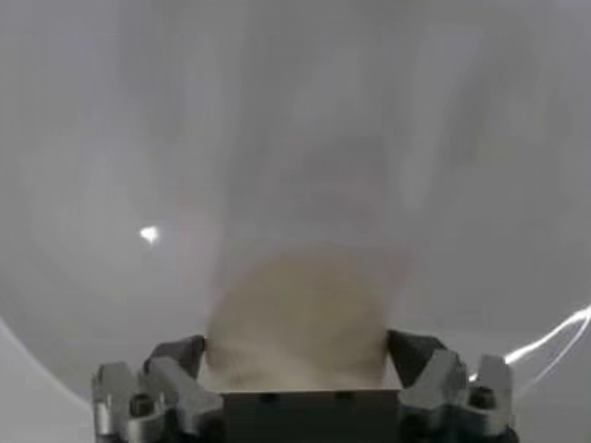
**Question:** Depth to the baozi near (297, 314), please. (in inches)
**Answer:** 9.4

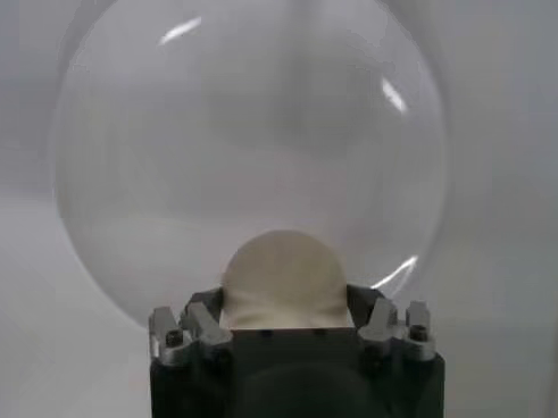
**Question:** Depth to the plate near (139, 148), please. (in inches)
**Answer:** 11.9

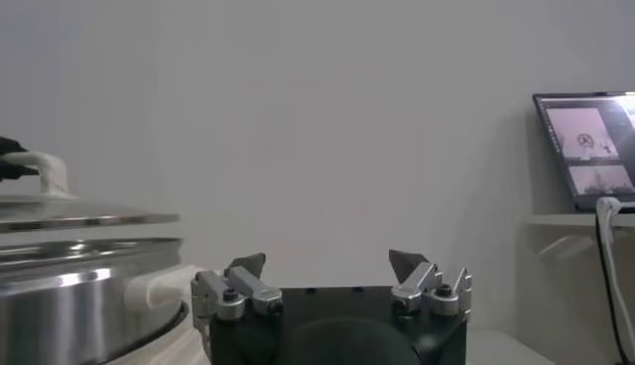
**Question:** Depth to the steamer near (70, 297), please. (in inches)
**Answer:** 8.2

